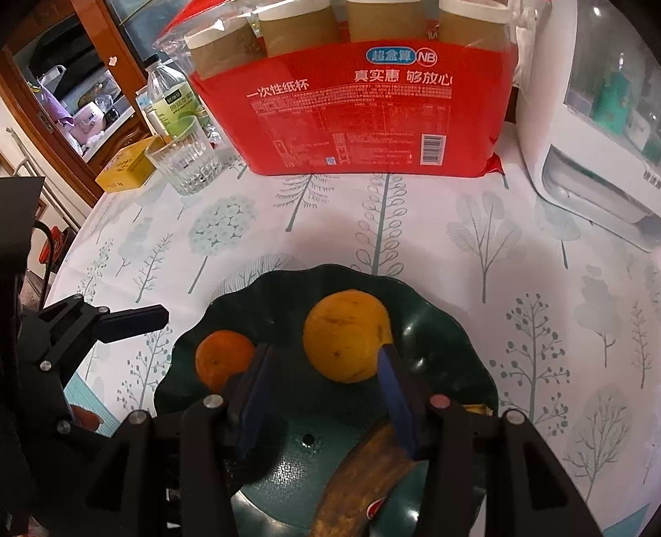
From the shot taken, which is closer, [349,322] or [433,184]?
[349,322]

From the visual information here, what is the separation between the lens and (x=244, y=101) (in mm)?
190

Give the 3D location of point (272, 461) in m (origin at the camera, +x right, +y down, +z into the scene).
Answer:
(-0.039, 0.131, 0.144)

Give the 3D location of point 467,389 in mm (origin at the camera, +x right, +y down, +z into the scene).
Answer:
(82, 71, 132)

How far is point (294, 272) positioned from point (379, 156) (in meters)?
0.143

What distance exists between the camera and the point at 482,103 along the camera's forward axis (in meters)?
0.156

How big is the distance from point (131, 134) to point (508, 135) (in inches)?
63.35

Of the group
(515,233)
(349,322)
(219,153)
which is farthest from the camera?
(219,153)

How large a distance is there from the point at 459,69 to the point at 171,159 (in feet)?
1.069

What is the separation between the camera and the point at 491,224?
210 millimetres

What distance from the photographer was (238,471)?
0.465 ft

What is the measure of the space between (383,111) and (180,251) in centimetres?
25.2

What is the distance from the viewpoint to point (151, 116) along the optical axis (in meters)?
0.358

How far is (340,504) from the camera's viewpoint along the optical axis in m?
0.100

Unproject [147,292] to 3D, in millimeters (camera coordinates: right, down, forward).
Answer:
(-207, 24, 249)

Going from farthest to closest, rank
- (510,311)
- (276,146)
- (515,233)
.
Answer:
1. (276,146)
2. (515,233)
3. (510,311)

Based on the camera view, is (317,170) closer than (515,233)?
No

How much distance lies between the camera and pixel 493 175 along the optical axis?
0.239 m

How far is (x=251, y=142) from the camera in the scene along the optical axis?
242 millimetres

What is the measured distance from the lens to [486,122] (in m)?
0.175

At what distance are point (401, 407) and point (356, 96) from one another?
210mm

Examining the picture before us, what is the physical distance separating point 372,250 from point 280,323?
0.096 meters

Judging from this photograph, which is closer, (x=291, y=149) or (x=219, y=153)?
(x=291, y=149)
